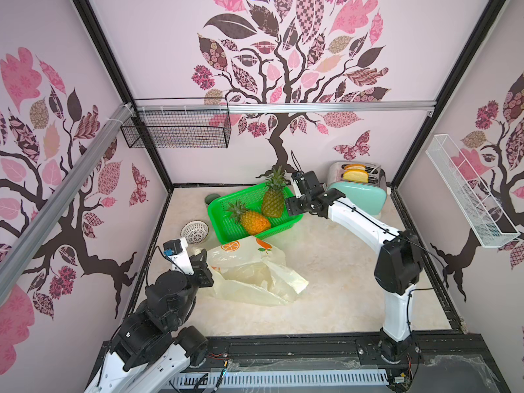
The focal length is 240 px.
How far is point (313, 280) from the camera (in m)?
0.926
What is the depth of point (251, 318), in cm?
83.1
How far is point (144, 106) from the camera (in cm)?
92.8
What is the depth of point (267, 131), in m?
1.054
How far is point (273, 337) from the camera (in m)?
0.802
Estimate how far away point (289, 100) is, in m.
0.944
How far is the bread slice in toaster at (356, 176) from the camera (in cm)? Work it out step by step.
True size ≈ 10.3 cm
Endpoints: (343, 176), (368, 176)
Size in pixels = 368 - 343 = 25 px
Depth = focal length * true size / size in pixels = 240 * 10.3 / 25 = 98.9 cm
